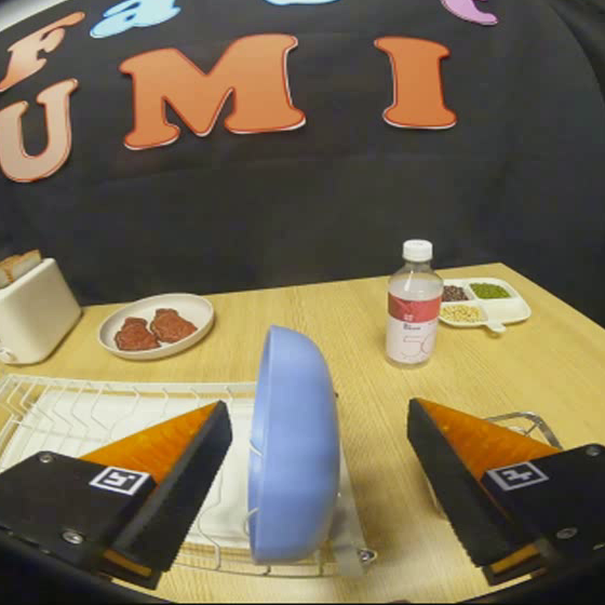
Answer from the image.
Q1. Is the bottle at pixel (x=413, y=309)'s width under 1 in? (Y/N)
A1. N

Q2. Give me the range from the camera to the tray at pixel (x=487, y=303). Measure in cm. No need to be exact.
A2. Estimated at 50 cm.

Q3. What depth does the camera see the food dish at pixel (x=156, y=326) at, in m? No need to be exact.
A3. Its depth is about 0.54 m.

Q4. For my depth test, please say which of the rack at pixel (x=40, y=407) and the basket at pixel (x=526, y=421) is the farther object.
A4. The rack is farther.

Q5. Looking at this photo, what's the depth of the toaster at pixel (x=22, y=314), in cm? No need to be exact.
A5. 44 cm or so.

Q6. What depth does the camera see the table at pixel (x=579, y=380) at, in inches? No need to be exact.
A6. 13 in or so.

